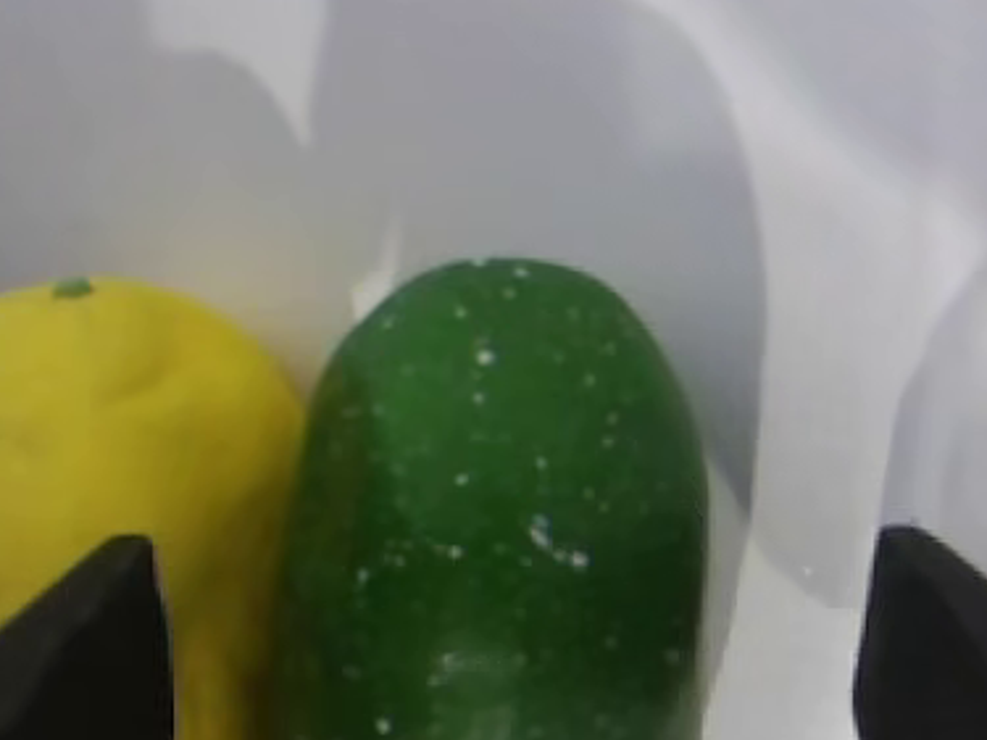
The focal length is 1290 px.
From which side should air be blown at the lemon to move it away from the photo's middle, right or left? right
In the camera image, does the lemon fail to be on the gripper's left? no
